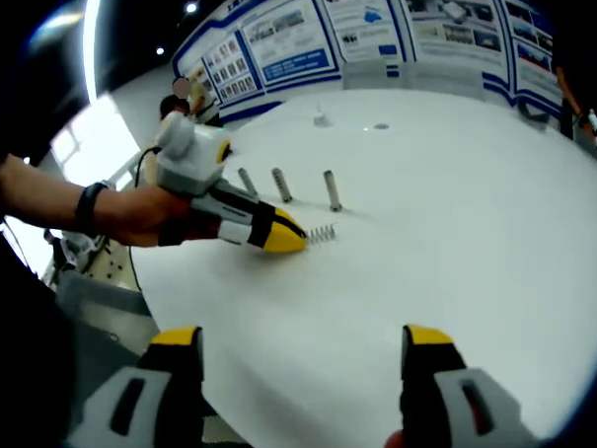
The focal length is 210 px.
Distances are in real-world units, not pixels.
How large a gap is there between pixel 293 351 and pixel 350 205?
0.195 metres

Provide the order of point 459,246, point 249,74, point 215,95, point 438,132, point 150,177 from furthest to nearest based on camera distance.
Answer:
point 215,95
point 249,74
point 150,177
point 438,132
point 459,246

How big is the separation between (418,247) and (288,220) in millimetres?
153

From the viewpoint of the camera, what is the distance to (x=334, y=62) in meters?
1.728

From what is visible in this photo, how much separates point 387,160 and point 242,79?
3.178 metres

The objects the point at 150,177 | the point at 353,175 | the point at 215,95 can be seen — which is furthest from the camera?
the point at 215,95

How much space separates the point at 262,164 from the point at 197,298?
1.083ft

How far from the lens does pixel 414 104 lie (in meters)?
0.546

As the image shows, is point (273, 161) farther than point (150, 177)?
No

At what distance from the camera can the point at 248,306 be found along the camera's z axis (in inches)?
8.22

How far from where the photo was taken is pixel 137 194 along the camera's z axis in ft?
0.532

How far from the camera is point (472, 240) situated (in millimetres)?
173

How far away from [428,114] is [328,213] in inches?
19.07

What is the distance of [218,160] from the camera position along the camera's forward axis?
18.9 cm

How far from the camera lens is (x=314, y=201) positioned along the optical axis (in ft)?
0.995

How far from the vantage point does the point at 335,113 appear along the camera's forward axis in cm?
60.8

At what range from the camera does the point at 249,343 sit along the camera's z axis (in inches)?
6.92

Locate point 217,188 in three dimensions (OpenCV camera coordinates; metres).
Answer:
(-0.093, -0.041, 0.222)

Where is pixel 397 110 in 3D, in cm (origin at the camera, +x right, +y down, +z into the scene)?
(30.3, -35.8, 52.1)

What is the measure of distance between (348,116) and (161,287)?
636 millimetres

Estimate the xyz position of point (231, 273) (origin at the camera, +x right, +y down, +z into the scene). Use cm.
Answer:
(-8.6, 6.3, 25.0)

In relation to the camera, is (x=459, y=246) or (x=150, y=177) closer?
(x=459, y=246)

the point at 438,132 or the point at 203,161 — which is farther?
the point at 438,132
